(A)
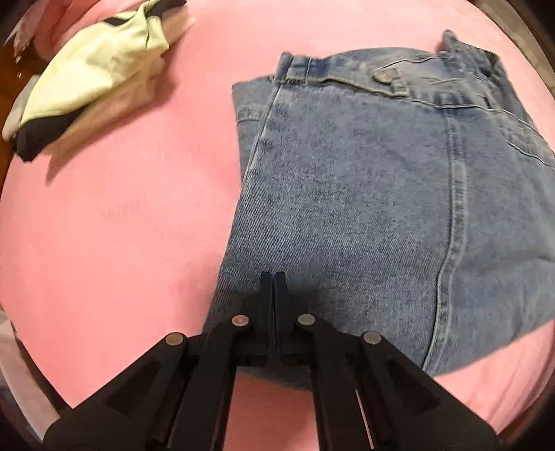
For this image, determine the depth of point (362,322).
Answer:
11.4 centimetres
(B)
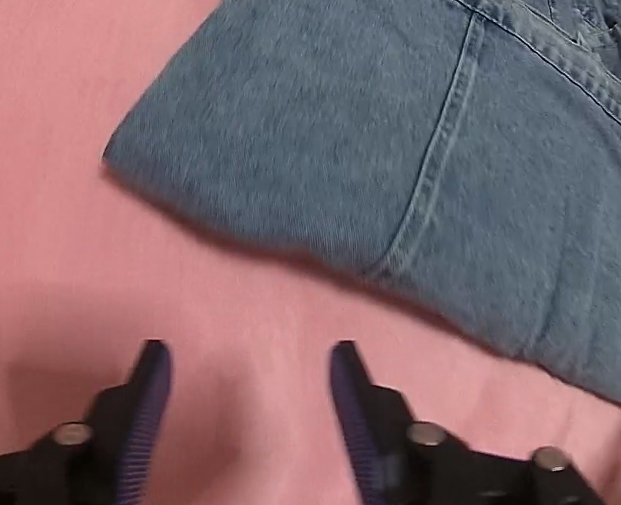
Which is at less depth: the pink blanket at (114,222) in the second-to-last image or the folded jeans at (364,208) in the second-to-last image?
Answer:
the folded jeans
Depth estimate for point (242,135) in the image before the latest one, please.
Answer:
15.5 centimetres
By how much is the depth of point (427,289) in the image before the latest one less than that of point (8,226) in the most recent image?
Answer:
13.3 centimetres
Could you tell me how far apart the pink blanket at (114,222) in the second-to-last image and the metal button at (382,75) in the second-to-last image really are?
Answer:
29.9 centimetres
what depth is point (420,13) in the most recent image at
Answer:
30.6 centimetres
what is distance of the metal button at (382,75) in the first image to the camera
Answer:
15.9 centimetres
